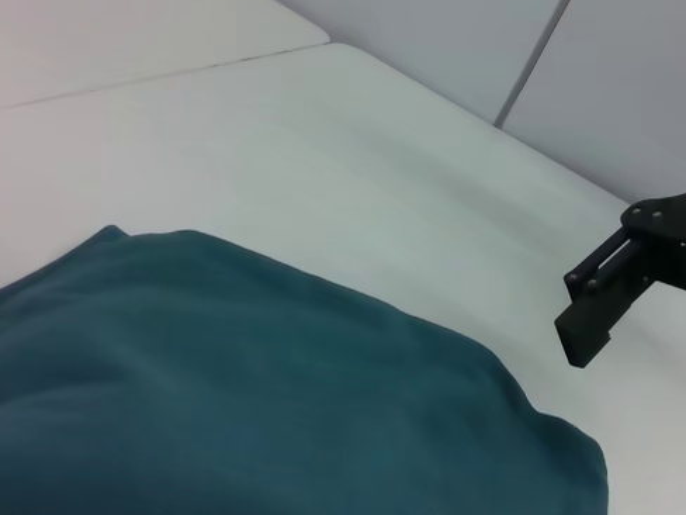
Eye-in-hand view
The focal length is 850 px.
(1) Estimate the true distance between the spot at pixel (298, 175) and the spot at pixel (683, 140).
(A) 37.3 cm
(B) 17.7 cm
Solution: A
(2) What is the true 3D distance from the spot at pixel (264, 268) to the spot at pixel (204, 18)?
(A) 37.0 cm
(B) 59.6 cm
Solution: A
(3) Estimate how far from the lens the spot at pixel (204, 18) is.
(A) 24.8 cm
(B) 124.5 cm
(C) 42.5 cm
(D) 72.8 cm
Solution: D
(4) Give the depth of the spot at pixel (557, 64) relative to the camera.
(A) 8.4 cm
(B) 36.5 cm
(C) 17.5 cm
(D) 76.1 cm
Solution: D
